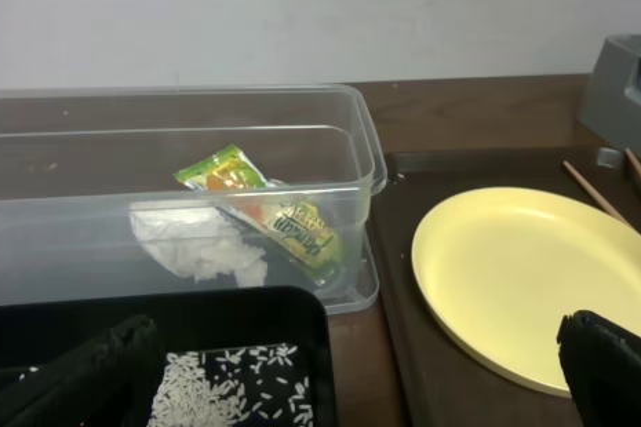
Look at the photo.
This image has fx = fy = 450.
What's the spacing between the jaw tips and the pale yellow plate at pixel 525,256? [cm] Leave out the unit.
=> 27.4
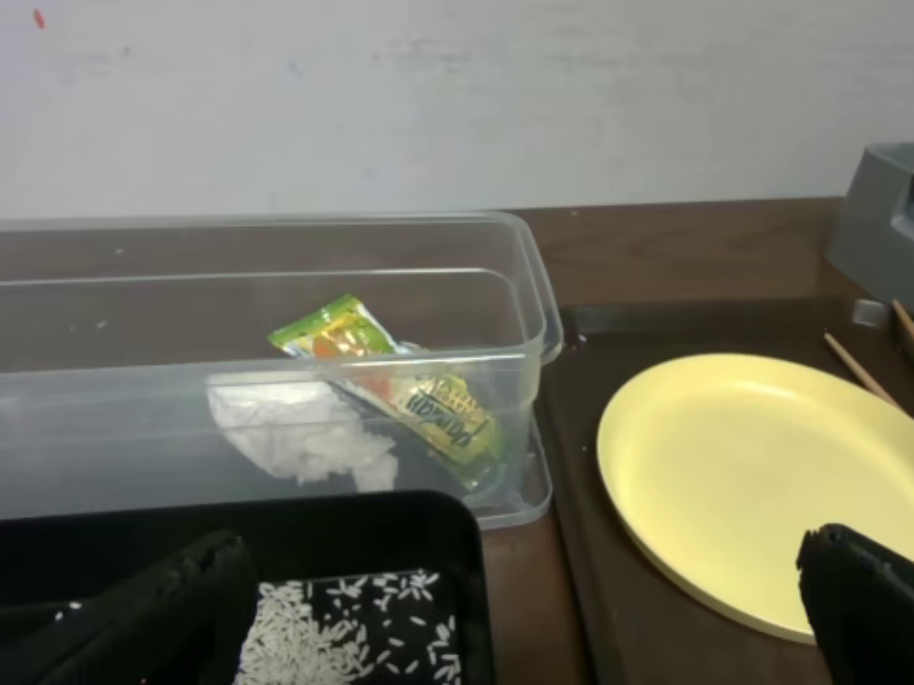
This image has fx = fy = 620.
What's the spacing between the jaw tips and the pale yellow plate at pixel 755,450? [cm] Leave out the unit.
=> 27.4
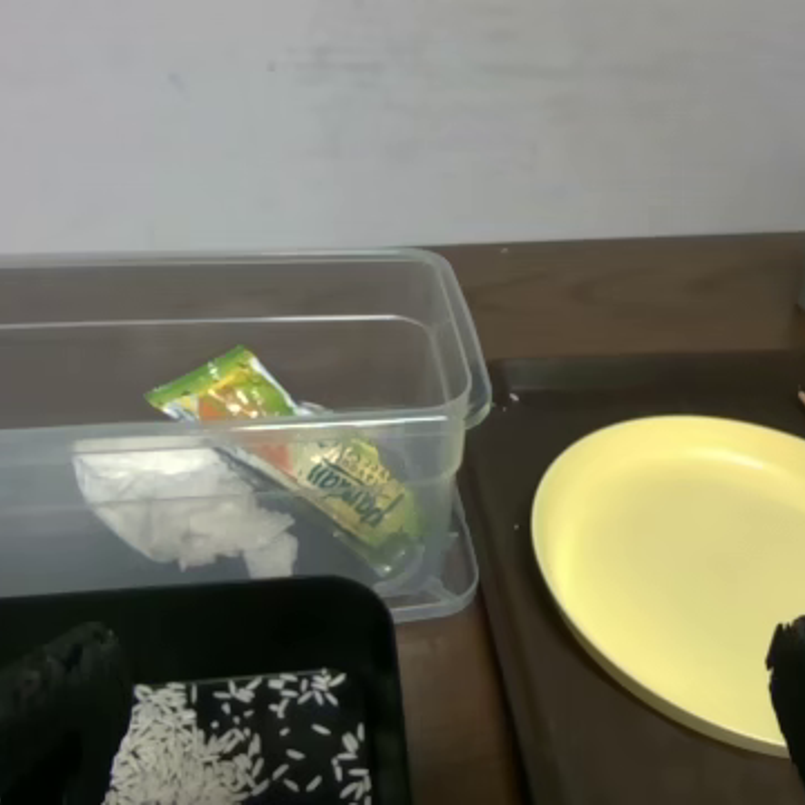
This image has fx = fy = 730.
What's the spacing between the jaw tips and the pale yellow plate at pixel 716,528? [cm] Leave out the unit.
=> 27.4
